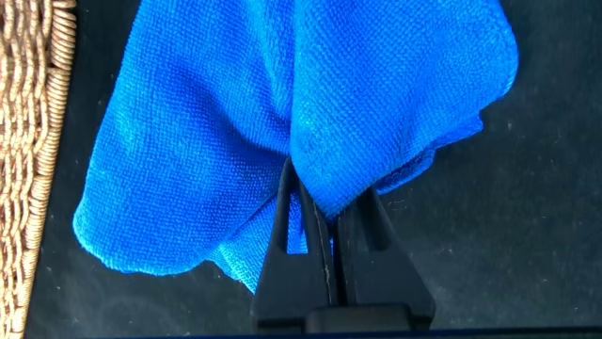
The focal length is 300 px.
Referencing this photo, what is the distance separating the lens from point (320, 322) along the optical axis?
0.064 meters

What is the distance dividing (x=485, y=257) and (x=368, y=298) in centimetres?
9.3

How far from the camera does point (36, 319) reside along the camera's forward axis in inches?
9.22

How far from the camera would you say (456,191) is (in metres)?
0.126

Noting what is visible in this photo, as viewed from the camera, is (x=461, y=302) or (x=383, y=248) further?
(x=461, y=302)

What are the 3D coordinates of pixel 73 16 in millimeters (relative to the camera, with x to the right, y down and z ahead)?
(-99, -68, 134)

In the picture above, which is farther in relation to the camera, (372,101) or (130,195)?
(130,195)

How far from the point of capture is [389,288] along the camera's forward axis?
71 mm

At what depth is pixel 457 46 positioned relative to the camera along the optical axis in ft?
0.296

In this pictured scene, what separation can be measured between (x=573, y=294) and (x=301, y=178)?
133 mm

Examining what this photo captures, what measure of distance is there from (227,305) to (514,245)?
15.2 cm

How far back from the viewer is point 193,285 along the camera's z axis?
0.182 metres

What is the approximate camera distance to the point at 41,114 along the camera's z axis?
0.496ft

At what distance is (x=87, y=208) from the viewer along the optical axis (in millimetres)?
114

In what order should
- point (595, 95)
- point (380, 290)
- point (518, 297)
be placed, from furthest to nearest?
point (518, 297)
point (595, 95)
point (380, 290)

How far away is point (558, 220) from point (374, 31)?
108mm

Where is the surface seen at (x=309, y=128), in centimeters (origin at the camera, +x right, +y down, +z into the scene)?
(0.5, -1.2, 9.2)

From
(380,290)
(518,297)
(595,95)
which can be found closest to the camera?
(380,290)

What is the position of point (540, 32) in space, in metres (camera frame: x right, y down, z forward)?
(0.083, -0.046, 0.101)

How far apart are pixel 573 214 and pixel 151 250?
16.6 centimetres

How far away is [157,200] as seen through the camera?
0.114m

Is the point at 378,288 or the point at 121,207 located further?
the point at 121,207
